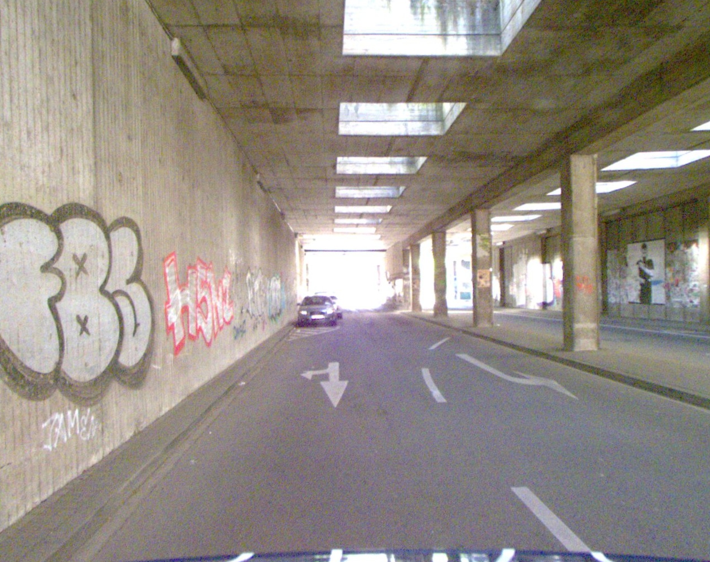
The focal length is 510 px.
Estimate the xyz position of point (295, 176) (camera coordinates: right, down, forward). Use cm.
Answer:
(-179, -299, 1459)

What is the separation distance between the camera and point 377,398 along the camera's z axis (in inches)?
310

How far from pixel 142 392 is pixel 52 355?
6.08ft

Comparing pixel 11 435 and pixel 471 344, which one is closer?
pixel 11 435

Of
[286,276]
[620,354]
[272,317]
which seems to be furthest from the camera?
[286,276]

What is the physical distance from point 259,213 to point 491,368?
325 inches

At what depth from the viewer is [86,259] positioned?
14.1ft

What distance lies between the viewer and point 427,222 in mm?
25507

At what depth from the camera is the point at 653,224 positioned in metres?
21.7

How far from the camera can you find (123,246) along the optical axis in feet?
16.7

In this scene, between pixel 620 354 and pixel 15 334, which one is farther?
pixel 620 354

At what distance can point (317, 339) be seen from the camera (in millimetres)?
17417

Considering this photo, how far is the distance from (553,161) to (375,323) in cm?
1373

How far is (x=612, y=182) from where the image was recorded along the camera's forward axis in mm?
16613

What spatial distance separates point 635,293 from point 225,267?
779 inches

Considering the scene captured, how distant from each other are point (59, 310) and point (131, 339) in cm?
140

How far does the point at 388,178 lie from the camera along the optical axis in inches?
588

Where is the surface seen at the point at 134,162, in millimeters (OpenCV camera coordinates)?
(-2457, -1296, 5546)

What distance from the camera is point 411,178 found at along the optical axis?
15062mm

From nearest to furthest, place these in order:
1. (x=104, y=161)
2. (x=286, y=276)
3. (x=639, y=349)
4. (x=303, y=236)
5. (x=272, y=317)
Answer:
(x=104, y=161)
(x=639, y=349)
(x=272, y=317)
(x=286, y=276)
(x=303, y=236)

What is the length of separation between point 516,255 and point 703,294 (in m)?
19.2

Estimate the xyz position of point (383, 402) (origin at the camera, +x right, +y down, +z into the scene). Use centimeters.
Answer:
(39, 181, 754)

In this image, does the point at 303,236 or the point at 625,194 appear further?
the point at 303,236
